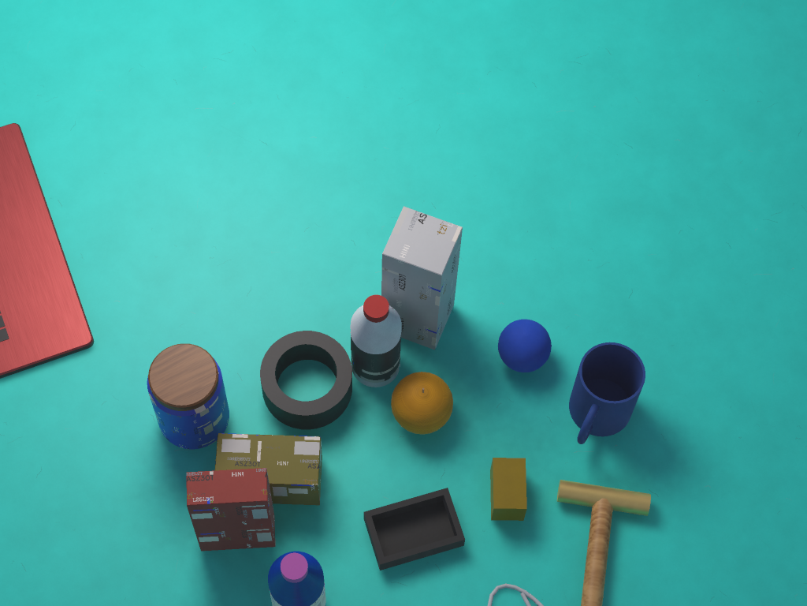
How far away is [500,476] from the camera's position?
1.947 m

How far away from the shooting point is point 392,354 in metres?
1.967

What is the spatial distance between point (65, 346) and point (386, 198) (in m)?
0.461

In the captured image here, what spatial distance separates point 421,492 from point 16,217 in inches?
25.28

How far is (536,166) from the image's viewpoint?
85.96 inches

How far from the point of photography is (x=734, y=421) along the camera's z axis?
2.031 metres

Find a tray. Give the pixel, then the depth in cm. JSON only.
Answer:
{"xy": [414, 529], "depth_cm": 196.0}

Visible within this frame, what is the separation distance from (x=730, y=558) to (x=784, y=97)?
666 mm

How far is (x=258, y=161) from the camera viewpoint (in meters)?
2.178

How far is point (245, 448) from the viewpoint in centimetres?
192.5

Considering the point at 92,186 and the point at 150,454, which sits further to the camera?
the point at 92,186

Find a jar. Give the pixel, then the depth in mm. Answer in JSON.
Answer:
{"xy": [188, 396], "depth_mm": 1884}

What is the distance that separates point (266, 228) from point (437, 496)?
43.6 cm

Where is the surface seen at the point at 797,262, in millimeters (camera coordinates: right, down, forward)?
(515, -53, 2129)

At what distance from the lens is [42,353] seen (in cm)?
203.9

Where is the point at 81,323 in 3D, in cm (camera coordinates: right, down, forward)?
(-40.7, 2.6, 205.8)

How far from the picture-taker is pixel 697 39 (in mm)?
2277

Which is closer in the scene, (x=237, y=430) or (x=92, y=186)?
(x=237, y=430)
